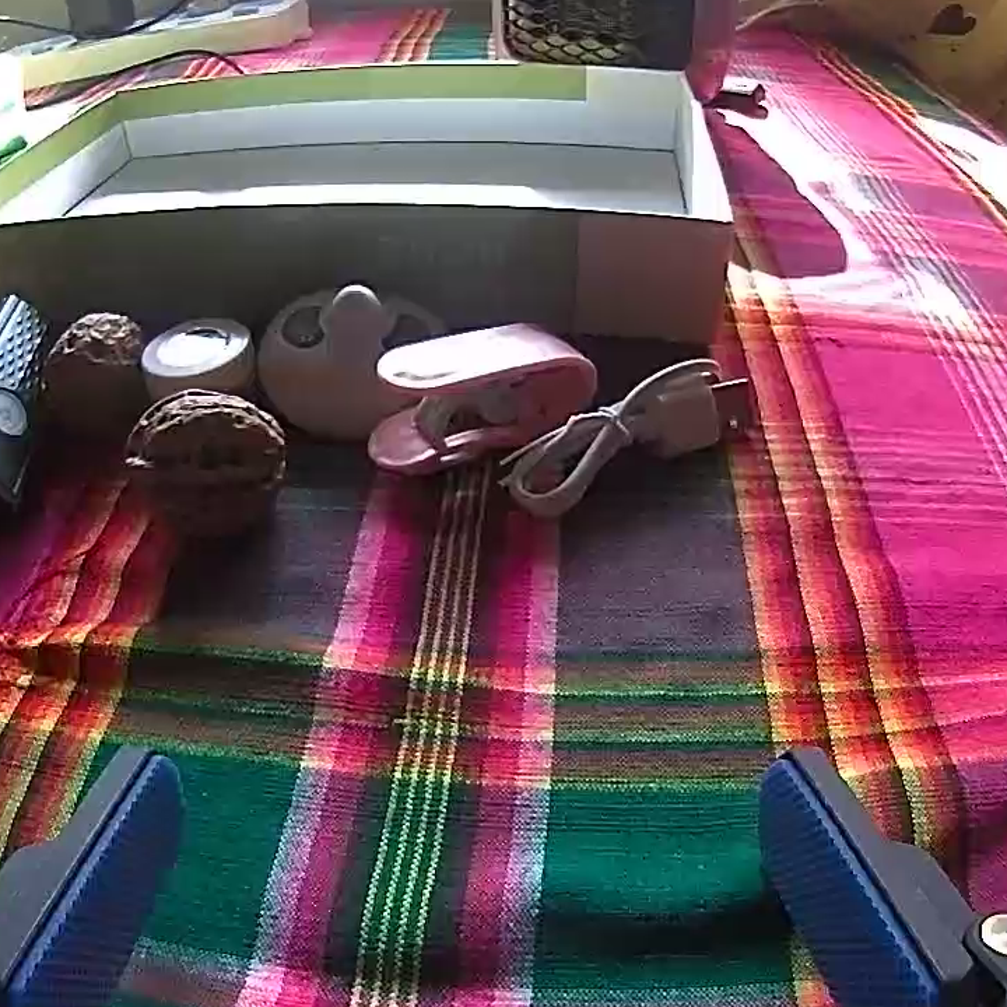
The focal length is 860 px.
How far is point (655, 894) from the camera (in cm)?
11.5
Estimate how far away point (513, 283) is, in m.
0.209
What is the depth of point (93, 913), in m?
0.081
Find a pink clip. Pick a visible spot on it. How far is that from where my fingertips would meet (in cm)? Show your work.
Where the fingertips would meet: pixel (468, 768), depth: about 12.9 cm
Pink clip: pixel (504, 385), depth: about 17.4 cm
Ahead = object depth - fingertip depth = 17.4 - 12.9 = 4.5 cm
Right of the fingertips: about 0.8 cm
Down from the fingertips: about -6.6 cm
Distance = sqrt(ahead^2 + right^2 + down^2) = sqrt(4.5^2 + 0.8^2 + (-6.6)^2) = 8.0 cm
